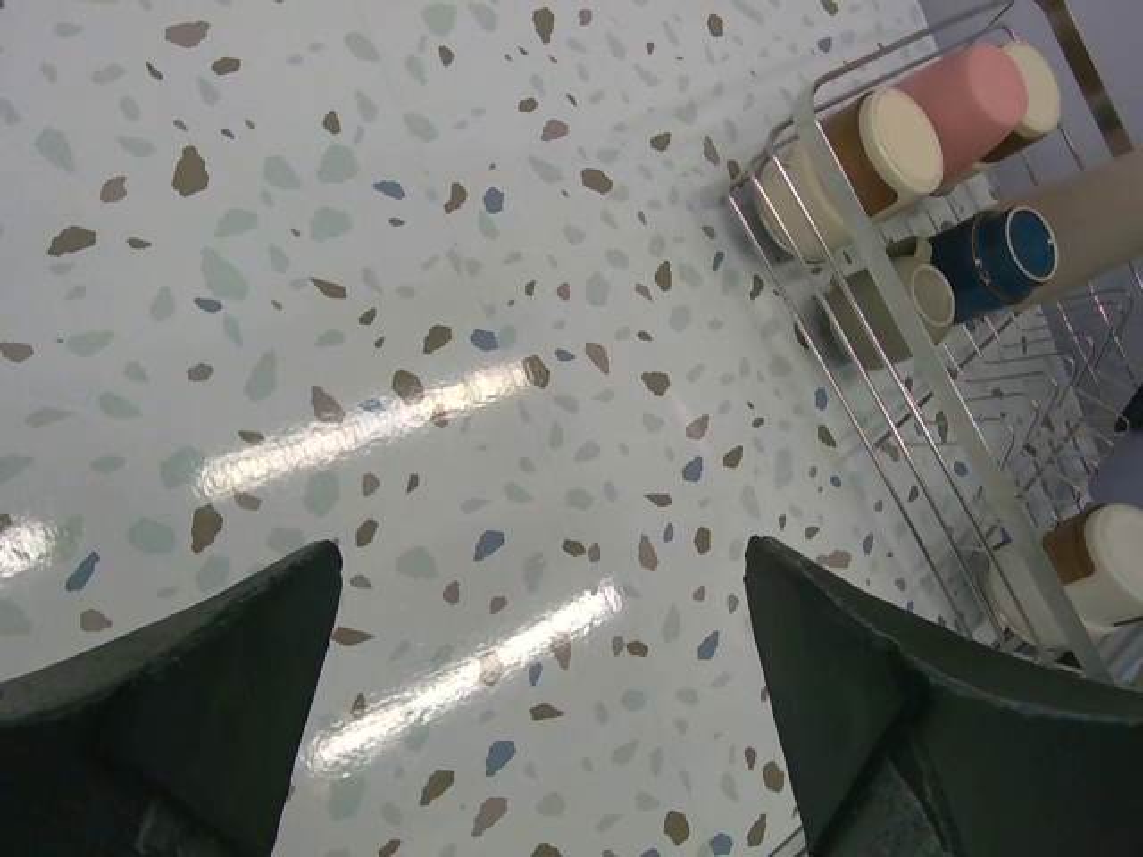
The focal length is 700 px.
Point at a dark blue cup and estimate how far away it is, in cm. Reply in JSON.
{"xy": [993, 257], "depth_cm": 42.7}
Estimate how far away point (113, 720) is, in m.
0.07
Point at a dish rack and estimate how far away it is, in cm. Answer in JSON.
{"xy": [1033, 409], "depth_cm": 58.7}
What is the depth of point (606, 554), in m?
0.38
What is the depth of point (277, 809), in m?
0.12
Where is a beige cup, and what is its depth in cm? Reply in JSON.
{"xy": [931, 293], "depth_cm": 42.5}
